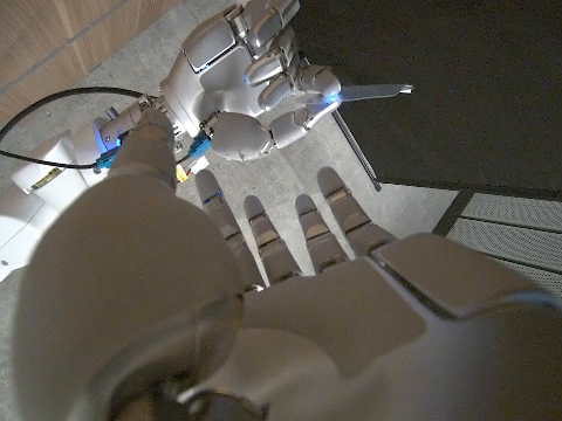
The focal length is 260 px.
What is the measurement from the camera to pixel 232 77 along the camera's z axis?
0.811 feet

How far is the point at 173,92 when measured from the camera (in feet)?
0.793

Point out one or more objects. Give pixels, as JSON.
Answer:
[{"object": "thin sheet", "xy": [372, 90]}]

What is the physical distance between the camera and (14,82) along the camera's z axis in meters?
0.441

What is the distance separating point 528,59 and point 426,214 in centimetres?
108.0

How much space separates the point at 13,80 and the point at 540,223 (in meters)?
1.864

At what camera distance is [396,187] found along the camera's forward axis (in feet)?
4.450

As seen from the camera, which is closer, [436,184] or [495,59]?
[495,59]

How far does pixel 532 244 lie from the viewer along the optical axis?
1248 mm

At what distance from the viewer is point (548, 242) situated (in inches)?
47.95

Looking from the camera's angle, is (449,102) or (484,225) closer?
(449,102)

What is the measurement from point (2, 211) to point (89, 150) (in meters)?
0.104

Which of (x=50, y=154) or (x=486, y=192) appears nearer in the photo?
(x=50, y=154)

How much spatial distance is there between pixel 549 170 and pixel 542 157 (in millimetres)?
33

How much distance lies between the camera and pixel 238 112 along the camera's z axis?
0.242 meters

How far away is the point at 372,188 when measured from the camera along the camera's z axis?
1.277 metres

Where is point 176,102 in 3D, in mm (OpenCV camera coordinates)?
(-102, -96, 245)

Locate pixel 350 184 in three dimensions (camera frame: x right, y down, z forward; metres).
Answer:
(0.304, -0.107, 1.207)
